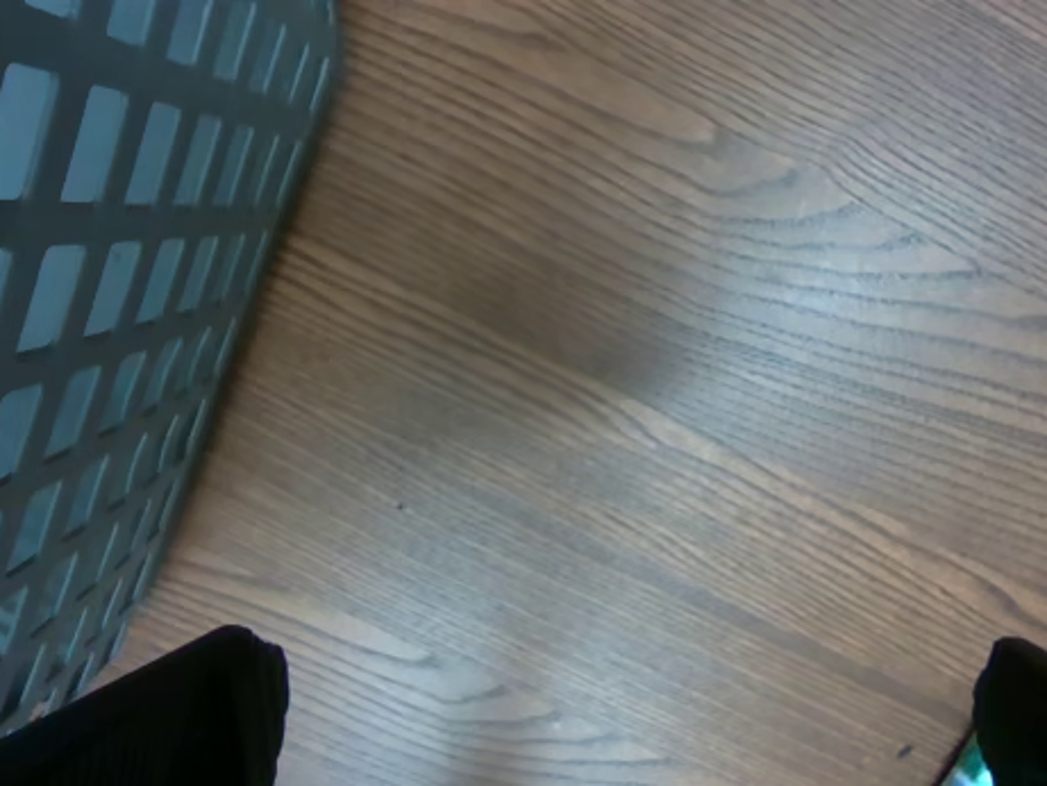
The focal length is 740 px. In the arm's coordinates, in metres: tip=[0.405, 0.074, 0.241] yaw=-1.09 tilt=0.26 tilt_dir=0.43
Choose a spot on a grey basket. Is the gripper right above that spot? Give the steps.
Grey basket: at (107, 116)
Where the gripper would land: (616, 377)
Offset right in the image ≈ -0.113 m
Offset up in the image ≈ 0.082 m
Image right, in the arm's axes = (cos(yaw), sin(yaw)) = (cos(-1.09), sin(-1.09)) = (0.462, -0.887)
Image up, in the arm's axes = (-sin(yaw), cos(yaw)) = (0.887, 0.462)
Move = offset right × image right + offset up × image up = -0.113 × (0.462, -0.887) + 0.082 × (0.887, 0.462) = (0.021, 0.138) m
New position = tip + move = (0.405, 0.074) + (0.021, 0.138) = (0.426, 0.212) m
Distance to move = √(0.021² + 0.138²) = 0.140 m
Lined up (within 0.02 m)? 0.140 ≥ 0.02, so no
